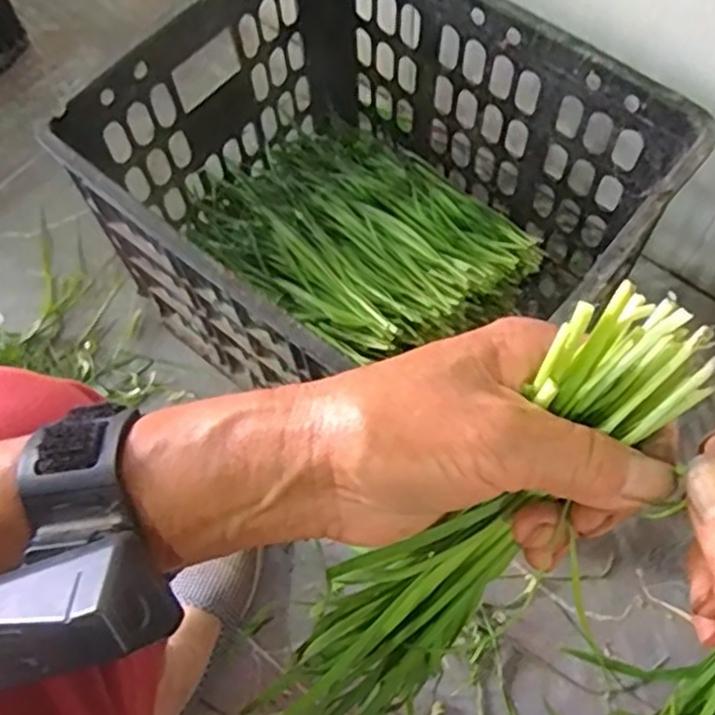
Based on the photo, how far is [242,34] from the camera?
72.6cm

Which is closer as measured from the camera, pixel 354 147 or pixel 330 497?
pixel 330 497

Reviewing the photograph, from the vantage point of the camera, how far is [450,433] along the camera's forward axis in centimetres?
19.8

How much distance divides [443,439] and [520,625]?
519 millimetres

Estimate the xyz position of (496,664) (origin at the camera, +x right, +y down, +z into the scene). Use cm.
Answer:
(12.7, 28.2, 63.3)

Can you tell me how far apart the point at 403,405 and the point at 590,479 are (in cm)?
5.8

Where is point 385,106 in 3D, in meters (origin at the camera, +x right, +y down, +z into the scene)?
(0.033, -0.279, 0.854)

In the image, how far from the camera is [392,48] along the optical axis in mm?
774

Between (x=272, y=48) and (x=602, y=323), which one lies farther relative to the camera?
(x=272, y=48)

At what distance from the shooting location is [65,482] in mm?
229

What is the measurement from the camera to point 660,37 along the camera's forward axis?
658 millimetres

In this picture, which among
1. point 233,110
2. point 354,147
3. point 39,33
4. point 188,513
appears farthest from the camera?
point 39,33

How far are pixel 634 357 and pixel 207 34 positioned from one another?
1.961 feet

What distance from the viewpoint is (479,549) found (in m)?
0.247

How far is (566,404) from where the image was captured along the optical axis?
21.7cm

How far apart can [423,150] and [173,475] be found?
69.8cm

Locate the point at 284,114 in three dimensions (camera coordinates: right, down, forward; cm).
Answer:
(-8.1, -26.8, 85.4)

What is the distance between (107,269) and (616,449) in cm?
75.3

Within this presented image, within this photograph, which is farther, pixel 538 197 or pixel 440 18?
pixel 538 197

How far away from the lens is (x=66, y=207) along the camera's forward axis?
2.935ft

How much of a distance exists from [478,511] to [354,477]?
0.182ft

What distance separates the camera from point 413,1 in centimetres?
71.3

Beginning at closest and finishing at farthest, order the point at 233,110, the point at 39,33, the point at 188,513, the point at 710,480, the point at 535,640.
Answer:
the point at 710,480 < the point at 188,513 < the point at 535,640 < the point at 233,110 < the point at 39,33
